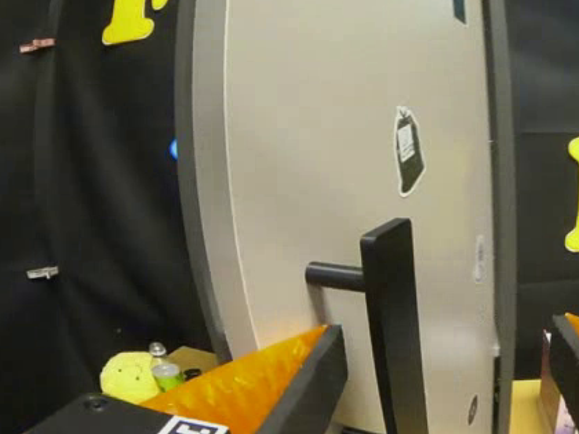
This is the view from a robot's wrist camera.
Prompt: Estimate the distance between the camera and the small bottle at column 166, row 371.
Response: About 30.3 inches.

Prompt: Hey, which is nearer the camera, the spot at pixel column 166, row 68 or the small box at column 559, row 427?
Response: The small box at column 559, row 427 is nearer the lens.

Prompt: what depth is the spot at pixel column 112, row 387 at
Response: 31.0 inches or so.

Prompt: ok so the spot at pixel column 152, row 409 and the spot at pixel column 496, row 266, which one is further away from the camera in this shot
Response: The spot at pixel column 496, row 266, I'd say.

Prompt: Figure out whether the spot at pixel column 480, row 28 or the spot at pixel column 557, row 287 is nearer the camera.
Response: I'd say the spot at pixel column 480, row 28.

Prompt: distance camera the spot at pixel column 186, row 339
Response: Roughly 43.3 inches.

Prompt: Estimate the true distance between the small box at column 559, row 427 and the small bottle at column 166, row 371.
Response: It's about 25.5 inches.

